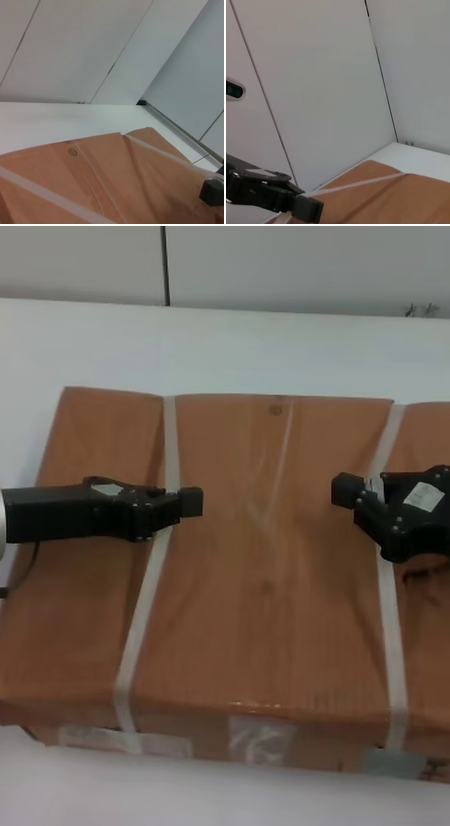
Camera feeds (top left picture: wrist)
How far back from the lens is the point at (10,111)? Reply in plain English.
The camera depth at the point at (10,111) is 24.2 inches.

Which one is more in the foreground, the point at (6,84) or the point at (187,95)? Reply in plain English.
Of the point at (6,84) and the point at (187,95), the lower depth value goes to the point at (6,84).

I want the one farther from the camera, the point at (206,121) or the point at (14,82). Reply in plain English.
Of the point at (206,121) and the point at (14,82), the more distant from the viewpoint is the point at (206,121).

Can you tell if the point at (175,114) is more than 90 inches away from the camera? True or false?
False.

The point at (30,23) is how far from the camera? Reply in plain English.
The point at (30,23) sits 22.9 inches from the camera.

